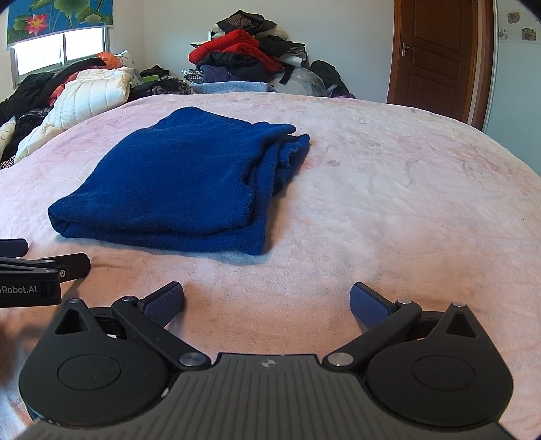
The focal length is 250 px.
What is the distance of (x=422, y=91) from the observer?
178.5cm

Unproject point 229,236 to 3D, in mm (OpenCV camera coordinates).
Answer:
(-25, 6, 161)

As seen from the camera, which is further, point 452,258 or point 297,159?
point 297,159

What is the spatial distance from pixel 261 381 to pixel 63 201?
8.98 inches

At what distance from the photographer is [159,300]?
3.97 inches

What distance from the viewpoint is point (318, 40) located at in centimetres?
178.7

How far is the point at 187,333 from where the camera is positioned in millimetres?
122

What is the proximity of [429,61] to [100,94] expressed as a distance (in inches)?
98.48

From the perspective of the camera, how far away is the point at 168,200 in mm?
178

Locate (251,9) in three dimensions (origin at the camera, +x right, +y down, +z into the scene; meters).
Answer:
(-0.154, -2.027, 1.702)

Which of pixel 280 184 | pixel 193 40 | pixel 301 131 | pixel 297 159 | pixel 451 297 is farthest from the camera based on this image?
pixel 193 40

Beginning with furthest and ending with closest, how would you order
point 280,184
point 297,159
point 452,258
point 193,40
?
point 193,40, point 297,159, point 280,184, point 452,258

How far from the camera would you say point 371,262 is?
160 mm

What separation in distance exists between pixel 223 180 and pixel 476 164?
43.0 cm

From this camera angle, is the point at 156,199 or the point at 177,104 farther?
the point at 177,104

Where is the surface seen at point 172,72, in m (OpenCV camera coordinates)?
(-1.057, -1.711, 2.279)

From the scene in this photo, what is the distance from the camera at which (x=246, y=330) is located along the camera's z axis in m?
0.125

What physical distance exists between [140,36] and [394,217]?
3.217m

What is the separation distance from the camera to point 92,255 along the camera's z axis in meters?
0.165

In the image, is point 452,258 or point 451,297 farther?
point 452,258

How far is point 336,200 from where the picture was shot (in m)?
0.219

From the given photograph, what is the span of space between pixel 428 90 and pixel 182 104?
2306mm

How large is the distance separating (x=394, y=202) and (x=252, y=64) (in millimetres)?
1695
